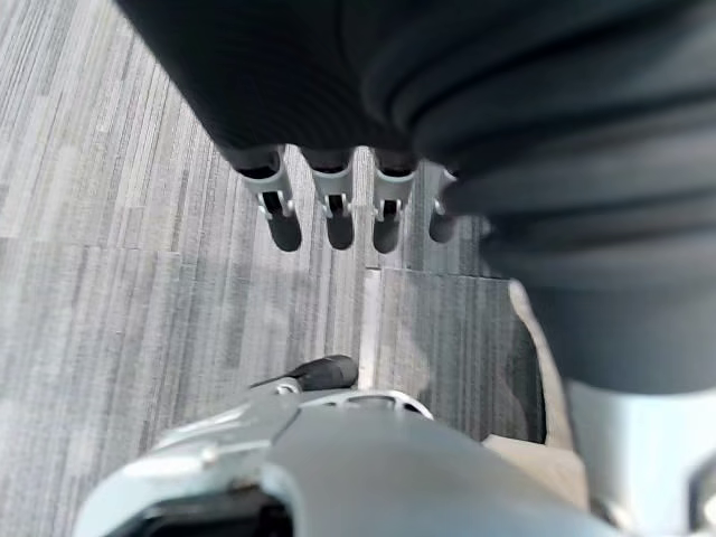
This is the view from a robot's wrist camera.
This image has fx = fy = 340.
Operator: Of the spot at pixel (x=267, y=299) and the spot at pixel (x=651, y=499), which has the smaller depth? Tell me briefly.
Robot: The spot at pixel (x=651, y=499) is closest.
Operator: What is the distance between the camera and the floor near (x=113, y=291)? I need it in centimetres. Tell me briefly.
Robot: Estimated at 53.4 centimeters.
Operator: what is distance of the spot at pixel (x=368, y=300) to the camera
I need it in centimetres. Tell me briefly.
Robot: Somewhere near 56.7 centimeters.
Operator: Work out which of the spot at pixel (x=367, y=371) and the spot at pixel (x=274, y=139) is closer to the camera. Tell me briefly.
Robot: Looks like the spot at pixel (x=274, y=139).
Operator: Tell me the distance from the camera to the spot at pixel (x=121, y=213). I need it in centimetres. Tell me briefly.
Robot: Estimated at 55.9 centimeters.
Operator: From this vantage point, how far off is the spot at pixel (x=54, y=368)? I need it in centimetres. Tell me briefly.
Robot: I'd say 50.6 centimeters.
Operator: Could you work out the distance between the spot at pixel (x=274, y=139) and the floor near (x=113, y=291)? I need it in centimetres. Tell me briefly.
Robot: Somewhere around 58.3 centimeters.
